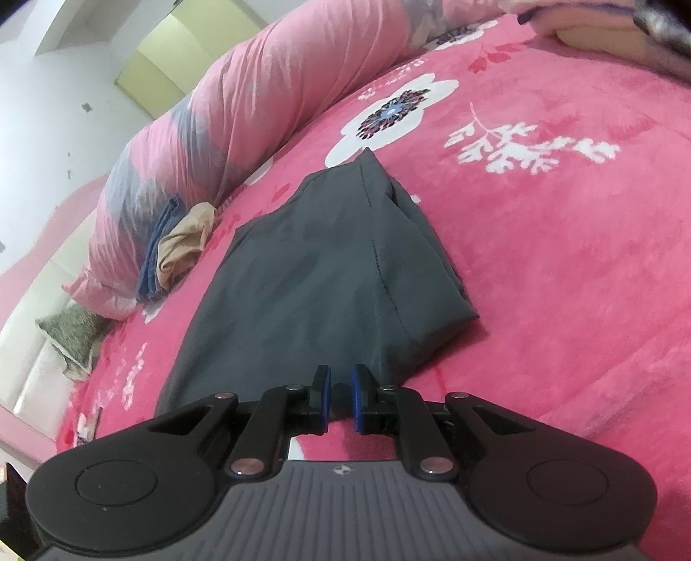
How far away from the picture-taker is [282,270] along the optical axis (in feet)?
0.80

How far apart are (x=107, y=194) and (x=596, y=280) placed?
951 millimetres

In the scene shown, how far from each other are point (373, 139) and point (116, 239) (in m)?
0.69

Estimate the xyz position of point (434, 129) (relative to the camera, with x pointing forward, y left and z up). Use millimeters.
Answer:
(324, -99, 170)

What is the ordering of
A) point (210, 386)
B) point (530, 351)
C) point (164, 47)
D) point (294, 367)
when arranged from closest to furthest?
1. point (530, 351)
2. point (294, 367)
3. point (210, 386)
4. point (164, 47)

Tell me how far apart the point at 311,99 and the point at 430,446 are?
29.85 inches

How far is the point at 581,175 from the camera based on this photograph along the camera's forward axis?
0.15 meters

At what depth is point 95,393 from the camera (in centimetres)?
60.6

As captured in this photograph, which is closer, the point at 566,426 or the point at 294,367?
the point at 566,426

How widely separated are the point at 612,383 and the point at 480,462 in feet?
0.24

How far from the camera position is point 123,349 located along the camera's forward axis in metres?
0.65

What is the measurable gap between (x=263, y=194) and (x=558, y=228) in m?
0.55

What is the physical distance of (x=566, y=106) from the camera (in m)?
0.20

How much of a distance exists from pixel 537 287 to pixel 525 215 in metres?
0.05

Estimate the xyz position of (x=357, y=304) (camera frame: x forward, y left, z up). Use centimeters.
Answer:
(16.7, -0.6, -1.3)

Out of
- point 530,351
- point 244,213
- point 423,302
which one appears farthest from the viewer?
point 244,213

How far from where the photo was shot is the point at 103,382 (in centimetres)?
60.6

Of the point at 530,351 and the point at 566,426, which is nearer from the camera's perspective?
the point at 566,426

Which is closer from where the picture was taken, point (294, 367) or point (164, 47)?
point (294, 367)

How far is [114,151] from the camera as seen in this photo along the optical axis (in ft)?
4.90

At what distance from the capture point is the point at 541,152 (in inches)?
7.22

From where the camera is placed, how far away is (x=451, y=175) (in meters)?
0.23

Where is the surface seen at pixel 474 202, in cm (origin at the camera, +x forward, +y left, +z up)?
(19.8, -8.5, 5.2)
